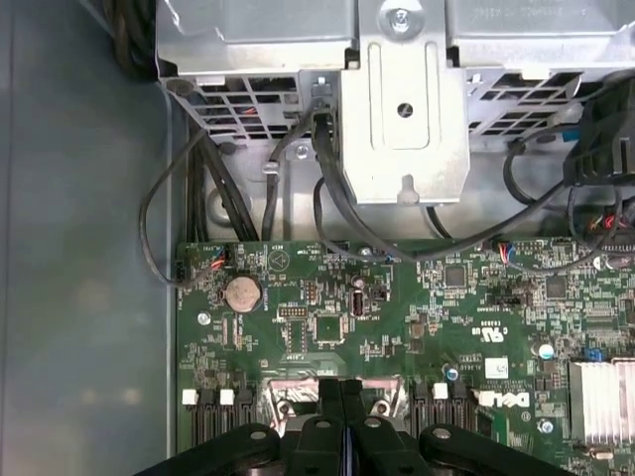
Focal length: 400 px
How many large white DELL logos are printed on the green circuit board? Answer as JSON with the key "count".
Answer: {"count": 1}
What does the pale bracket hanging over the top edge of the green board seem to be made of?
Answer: It seems to be made of metal.
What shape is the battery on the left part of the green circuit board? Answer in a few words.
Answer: Round, like a disc
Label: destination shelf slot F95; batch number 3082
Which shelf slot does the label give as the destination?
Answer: The label gives shelf slot F95 as the destination.
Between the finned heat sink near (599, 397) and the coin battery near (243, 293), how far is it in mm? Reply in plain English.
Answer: About 204 mm apart.
